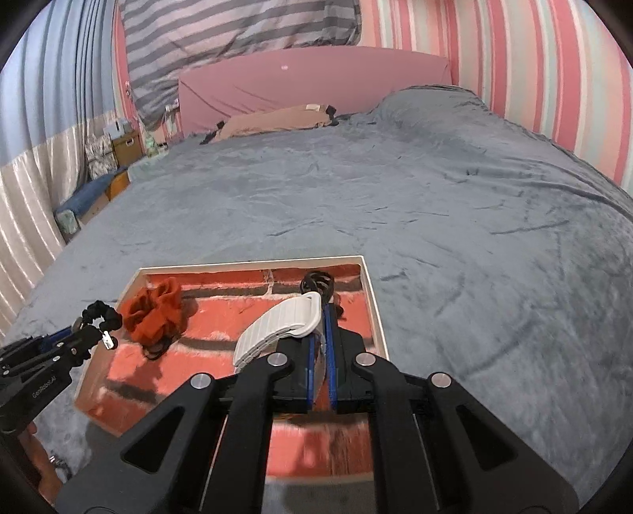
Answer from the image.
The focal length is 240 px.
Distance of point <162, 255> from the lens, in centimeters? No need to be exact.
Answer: 39 cm.
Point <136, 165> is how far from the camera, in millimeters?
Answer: 1360 mm.
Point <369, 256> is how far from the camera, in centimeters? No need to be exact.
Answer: 35 cm.
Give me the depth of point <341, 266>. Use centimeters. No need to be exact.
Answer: 30 cm.
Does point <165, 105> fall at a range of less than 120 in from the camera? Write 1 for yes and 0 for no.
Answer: 1
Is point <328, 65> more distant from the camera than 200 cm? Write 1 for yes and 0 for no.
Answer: 0
